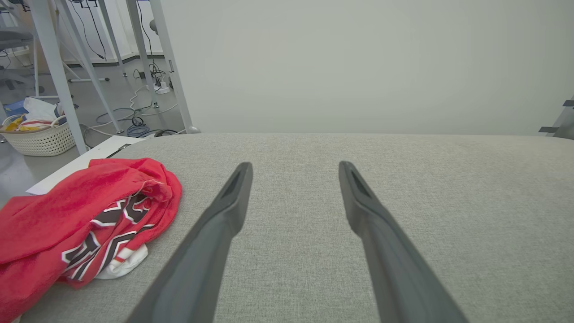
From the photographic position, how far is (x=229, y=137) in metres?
0.454

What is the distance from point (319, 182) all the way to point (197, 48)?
50.6 cm

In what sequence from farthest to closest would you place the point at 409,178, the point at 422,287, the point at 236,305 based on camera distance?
the point at 409,178, the point at 236,305, the point at 422,287

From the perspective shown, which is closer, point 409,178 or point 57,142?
point 409,178

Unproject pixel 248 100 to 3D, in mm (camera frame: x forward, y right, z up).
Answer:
(655, -112, 162)

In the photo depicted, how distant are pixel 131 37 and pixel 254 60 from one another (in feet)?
8.401

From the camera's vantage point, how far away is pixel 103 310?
0.188 metres

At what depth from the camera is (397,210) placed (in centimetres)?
27.2

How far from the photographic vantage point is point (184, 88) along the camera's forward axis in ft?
2.138

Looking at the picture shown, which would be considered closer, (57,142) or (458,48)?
(458,48)

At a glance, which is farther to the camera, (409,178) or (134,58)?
(134,58)

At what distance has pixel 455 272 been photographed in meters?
0.210

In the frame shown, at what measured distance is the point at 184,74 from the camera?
2.055 feet

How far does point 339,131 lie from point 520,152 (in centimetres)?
41.1

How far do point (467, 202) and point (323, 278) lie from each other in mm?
223

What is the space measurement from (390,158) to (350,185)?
31.5 cm

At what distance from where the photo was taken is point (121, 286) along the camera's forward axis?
0.205 m

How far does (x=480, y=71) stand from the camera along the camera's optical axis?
1.863ft

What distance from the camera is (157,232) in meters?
0.236

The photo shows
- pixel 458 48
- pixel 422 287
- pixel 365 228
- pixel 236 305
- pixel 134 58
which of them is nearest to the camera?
pixel 422 287

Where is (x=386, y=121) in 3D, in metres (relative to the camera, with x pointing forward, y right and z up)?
(0.664, 0.305, 0.100)

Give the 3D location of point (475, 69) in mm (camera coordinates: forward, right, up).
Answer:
(566, 505, 227)

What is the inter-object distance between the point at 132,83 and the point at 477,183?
93.45 inches
